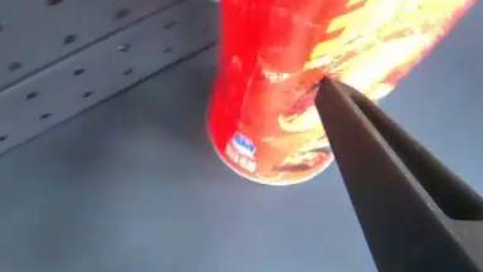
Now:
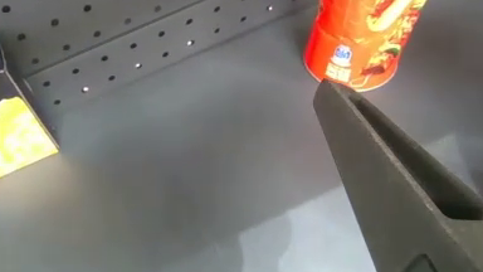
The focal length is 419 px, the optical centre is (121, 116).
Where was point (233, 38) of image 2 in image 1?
[192, 53]
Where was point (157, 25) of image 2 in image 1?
[73, 59]
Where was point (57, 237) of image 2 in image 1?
out of view
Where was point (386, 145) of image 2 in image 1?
on the gripper
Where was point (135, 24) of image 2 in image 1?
[32, 64]
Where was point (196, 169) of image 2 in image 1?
out of view
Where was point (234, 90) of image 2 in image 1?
[198, 147]
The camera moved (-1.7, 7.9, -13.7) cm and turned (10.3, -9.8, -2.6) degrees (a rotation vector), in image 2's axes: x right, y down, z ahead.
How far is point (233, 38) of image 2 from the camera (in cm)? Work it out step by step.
Match in image 1: (192, 53)
Lens distortion: small
Corrected for the turn = (192, 53) rotated by (-10.3, 9.8, 2.6) degrees = (269, 133)
Parallax in y = 133 − 38 = 95 px
Pixels from centre = 133 − 116 = 17 px
Depth = (focal length × move down − pixels from centre × move ahead) / parallax = (419 × 7.9 − 17 × (-13.7)) / 95 = (3310.1 − (-232.9)) / 95 = 3543 / 95 = 37.3 cm
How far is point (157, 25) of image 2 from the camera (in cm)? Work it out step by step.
Match in image 1: (73, 59)
Lens distortion: small
Corrected for the turn = (73, 59) rotated by (-10.3, 9.8, 2.6) degrees = (146, 134)
Parallax in y = 134 − 25 = 109 px
Pixels from centre = 134 − 116 = 18 px
Depth = (focal length × move down − pixels from centre × move ahead) / parallax = (419 × 7.9 − 18 × (-13.7)) / 109 = (3310.1 − (-246.6)) / 109 = 3556.7 / 109 = 32.6 cm
